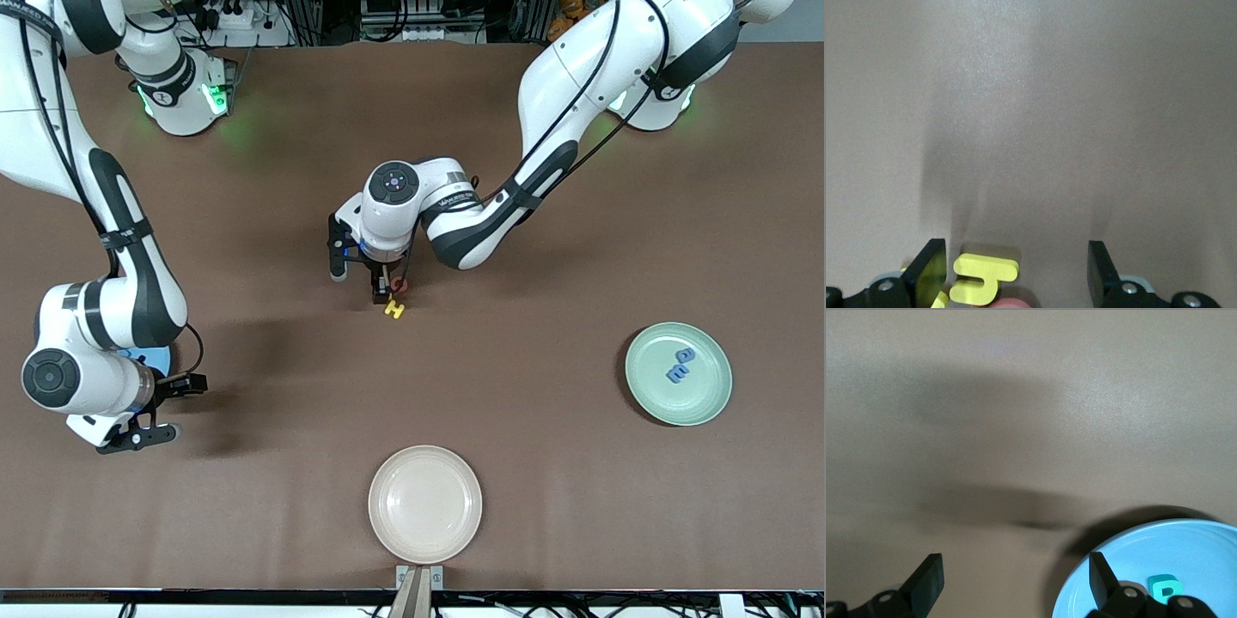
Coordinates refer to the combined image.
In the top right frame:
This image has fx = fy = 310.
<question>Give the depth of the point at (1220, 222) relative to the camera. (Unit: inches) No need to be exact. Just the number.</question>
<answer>7</answer>
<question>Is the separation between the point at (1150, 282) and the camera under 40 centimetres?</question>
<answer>yes</answer>
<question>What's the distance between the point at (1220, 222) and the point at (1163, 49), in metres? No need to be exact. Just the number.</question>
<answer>0.10</answer>
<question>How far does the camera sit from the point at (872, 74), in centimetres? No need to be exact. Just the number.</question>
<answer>17</answer>
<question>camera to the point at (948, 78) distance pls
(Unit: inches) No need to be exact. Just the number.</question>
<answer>7</answer>
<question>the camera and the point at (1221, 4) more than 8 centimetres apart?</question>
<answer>yes</answer>
